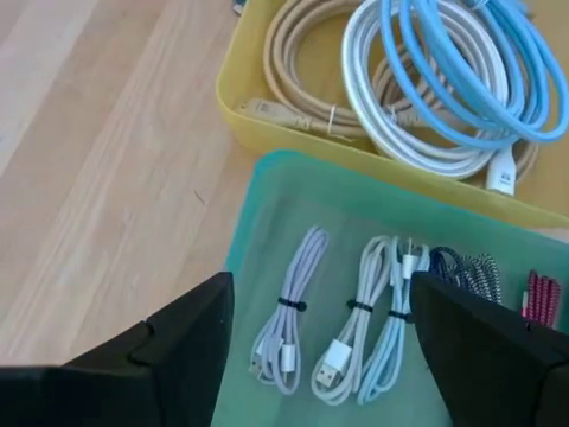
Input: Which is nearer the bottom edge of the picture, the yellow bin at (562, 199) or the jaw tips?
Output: The jaw tips are nearer the bottom of the picture than the yellow bin at (562, 199).
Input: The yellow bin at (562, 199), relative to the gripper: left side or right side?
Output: Right, no doubt.
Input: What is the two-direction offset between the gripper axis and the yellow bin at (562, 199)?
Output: It's 7.6 in to the right and 1.1 in down in the gripper's frame.
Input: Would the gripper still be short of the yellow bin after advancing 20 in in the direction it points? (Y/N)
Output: N.
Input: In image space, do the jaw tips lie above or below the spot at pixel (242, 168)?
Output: The jaw tips appear below the spot at pixel (242, 168) in the 2D image.
